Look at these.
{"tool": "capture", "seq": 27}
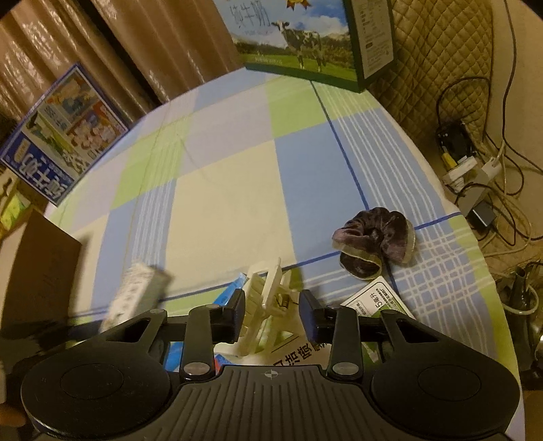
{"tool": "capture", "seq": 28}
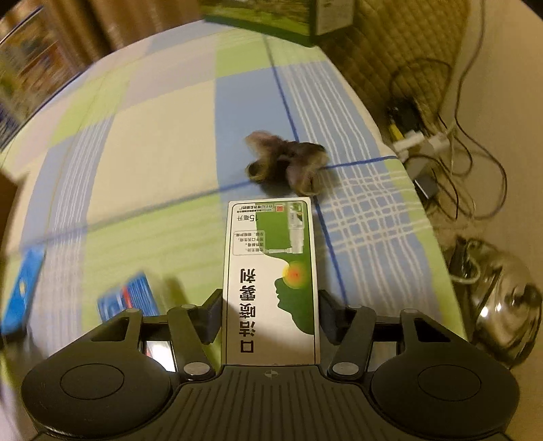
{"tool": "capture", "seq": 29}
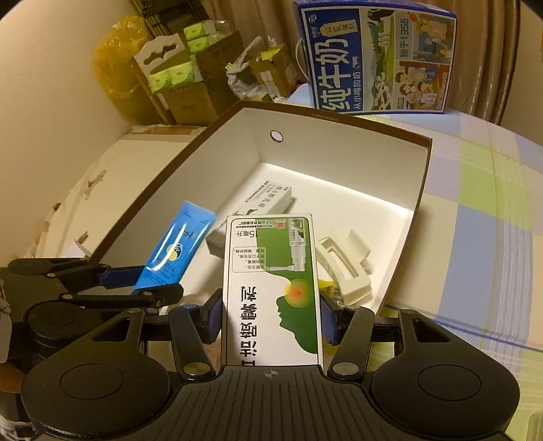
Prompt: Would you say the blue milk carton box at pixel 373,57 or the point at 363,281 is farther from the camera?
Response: the blue milk carton box at pixel 373,57

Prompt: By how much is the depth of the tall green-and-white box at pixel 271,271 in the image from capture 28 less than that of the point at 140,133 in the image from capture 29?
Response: 42.7 in

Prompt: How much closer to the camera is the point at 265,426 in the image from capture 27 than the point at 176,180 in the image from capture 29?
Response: 9.0 in

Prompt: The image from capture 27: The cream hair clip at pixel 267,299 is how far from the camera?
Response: 6.0 in

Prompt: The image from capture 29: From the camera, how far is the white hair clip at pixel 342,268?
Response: 9.4 in

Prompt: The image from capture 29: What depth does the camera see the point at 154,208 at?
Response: 10.1 in

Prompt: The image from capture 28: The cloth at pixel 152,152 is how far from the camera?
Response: 9.2 in

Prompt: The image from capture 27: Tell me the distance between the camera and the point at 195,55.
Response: 41.3 in

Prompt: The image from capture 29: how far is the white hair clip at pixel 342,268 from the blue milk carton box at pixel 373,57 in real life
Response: 13.4 in

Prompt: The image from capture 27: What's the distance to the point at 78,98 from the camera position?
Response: 14.0 in

